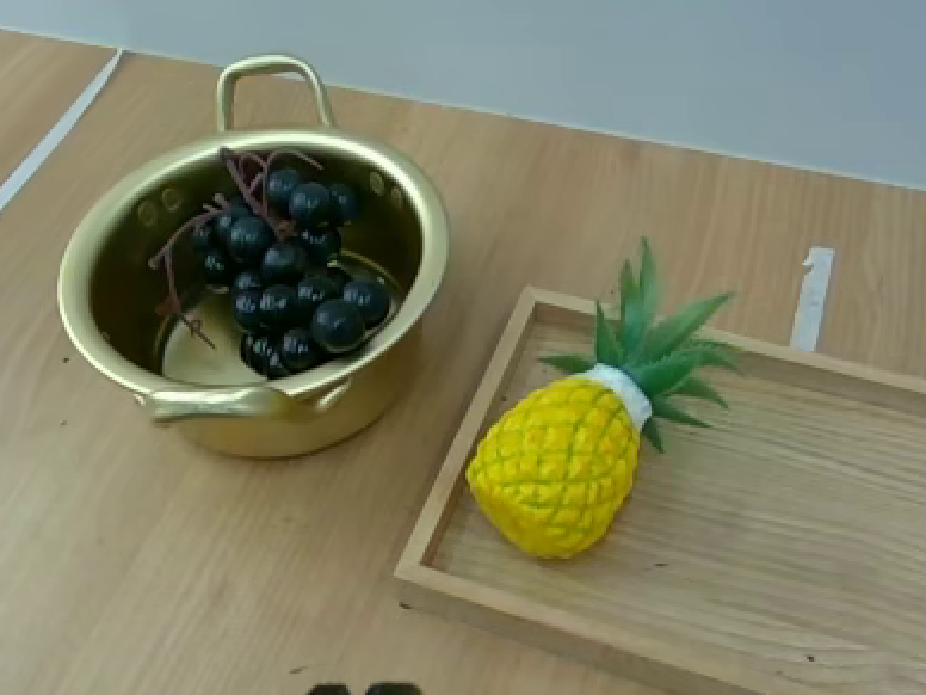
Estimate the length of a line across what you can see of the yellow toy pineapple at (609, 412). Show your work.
True size ≈ 12.6 cm
Edge pixels: (506, 538), (700, 302)
Size in the image = √((700 − 506)² + (538 − 302)²) = 306 px
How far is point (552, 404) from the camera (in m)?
0.34
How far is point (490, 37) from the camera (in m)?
0.50
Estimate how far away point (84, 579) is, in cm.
39.1
